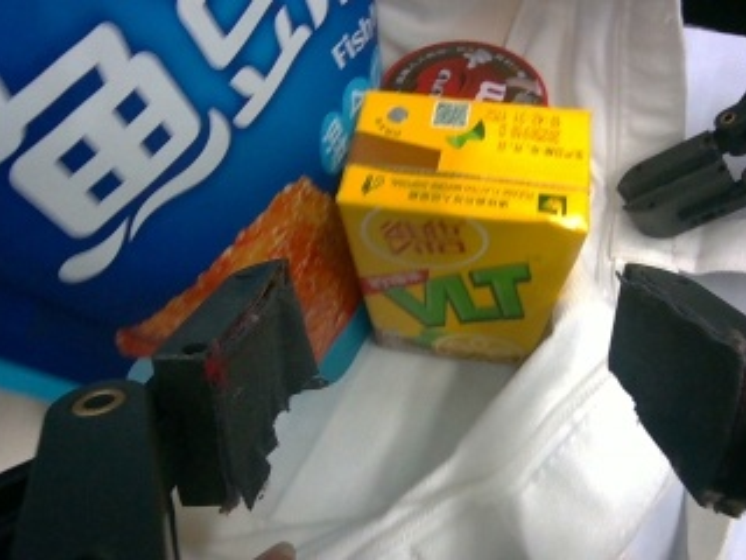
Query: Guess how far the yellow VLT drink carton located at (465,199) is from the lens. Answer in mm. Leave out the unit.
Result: 126
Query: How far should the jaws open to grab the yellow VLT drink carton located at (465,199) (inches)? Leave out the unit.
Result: 2.4
